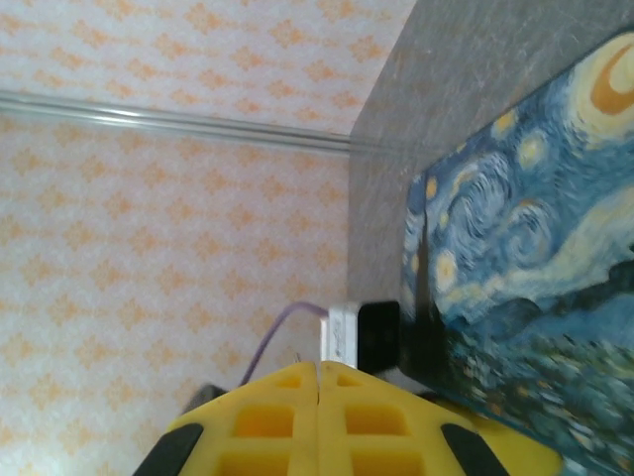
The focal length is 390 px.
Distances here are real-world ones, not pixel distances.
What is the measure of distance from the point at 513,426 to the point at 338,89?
0.66 metres

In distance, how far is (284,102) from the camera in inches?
30.12

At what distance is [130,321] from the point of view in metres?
0.73

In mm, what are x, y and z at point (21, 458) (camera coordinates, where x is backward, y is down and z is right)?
(-656, 381, -510)

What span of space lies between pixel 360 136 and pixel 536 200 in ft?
2.05

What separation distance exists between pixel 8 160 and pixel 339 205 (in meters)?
0.68

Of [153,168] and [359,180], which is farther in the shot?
[153,168]

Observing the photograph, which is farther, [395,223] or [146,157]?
[146,157]

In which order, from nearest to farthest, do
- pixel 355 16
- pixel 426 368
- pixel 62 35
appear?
pixel 426 368, pixel 355 16, pixel 62 35

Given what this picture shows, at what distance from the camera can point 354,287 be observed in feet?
2.25

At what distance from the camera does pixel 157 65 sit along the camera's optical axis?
67.7 cm

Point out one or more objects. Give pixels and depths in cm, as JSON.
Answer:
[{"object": "box", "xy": [535, 278], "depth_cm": 14.1}]

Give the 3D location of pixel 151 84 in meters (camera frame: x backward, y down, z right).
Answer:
(-0.729, -0.284, -0.322)

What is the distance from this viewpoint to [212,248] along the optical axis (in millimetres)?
795

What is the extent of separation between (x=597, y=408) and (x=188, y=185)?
0.81m

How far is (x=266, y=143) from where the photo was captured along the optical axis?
0.86m

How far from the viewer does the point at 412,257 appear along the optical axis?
0.25 m

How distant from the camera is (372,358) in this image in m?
0.22
